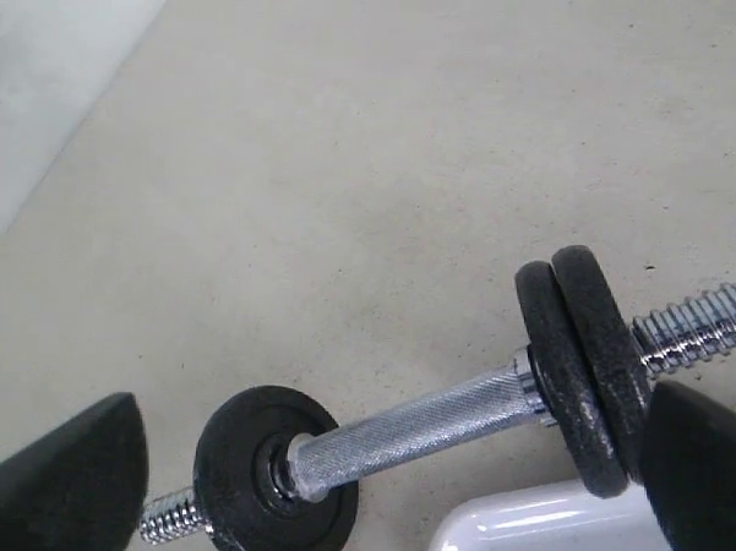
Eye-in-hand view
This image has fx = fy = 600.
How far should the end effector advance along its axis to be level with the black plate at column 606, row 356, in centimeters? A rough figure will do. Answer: 4 centimeters
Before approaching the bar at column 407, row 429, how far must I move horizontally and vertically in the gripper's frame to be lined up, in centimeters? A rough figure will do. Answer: Right: 1 centimeter; down: 5 centimeters
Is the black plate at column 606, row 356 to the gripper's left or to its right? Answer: Right
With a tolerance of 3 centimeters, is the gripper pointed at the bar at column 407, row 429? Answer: No
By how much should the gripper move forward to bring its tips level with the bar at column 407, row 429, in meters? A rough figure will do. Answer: 0.08 meters
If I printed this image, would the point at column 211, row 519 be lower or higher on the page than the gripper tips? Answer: Lower
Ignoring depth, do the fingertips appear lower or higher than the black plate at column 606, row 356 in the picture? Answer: Lower
